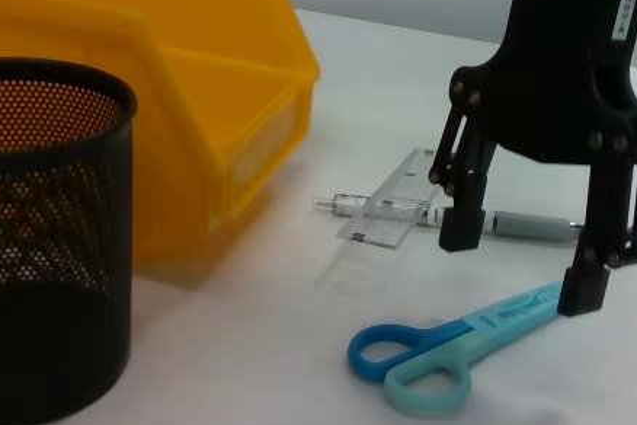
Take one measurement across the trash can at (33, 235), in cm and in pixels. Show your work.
True size: about 12.9 cm
Endpoints: (33, 60), (33, 424)
Apparent size = 424 - 60 = 364 px
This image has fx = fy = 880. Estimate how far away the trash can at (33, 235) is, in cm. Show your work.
Depth = focal length * true size / apparent size = 880 * 12.9 / 364 = 31.2 cm
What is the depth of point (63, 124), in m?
0.34
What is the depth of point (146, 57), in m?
0.35
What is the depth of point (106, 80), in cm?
32.6
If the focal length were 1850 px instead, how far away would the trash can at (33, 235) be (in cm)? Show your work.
Depth = focal length * true size / apparent size = 1850 * 12.9 / 364 = 65.6 cm
